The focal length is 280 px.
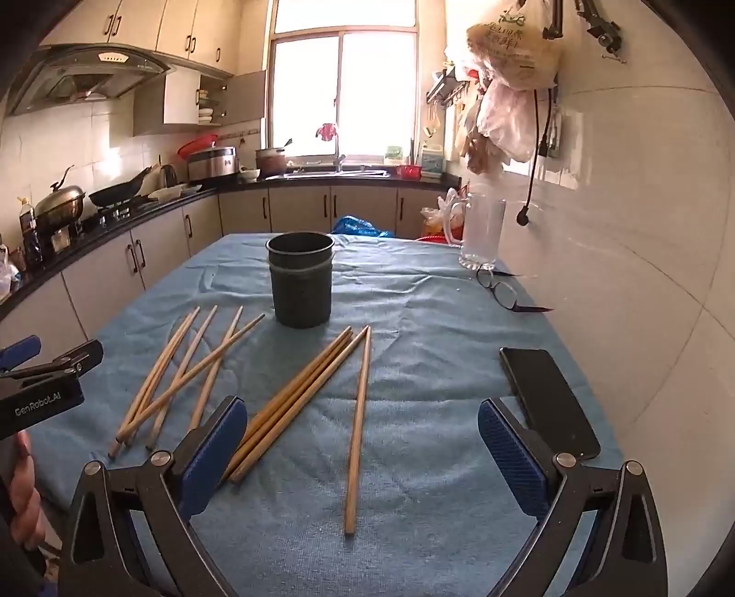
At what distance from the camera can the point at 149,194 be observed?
1.222 metres

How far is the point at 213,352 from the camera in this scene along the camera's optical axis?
0.927 ft

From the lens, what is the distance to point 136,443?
0.578 ft

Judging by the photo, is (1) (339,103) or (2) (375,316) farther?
(1) (339,103)

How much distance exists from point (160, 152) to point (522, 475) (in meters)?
2.302

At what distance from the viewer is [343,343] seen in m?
0.323

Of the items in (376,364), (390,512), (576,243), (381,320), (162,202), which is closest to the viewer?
(390,512)

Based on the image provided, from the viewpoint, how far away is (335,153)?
1832mm

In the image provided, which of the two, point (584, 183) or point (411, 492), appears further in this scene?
point (584, 183)

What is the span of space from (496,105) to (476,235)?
43.4 cm

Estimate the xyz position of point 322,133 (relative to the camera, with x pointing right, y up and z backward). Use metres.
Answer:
(-0.257, 1.194, -1.538)

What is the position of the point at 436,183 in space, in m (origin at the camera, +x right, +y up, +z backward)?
(0.401, 0.726, -1.376)

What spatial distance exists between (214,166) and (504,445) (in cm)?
186.0

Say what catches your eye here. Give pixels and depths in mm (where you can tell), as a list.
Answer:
- phone (546, 400): 237 mm
- dark holder (301, 280): 310 mm
- single chopstick (358, 432): 218 mm
- clear mug (480, 234)
- desk (413, 459): 200 mm

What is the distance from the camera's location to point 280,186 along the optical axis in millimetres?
1441

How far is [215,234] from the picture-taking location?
1.527 m

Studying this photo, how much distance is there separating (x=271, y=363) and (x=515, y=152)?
2.454ft

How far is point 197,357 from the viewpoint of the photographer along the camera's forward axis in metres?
0.287
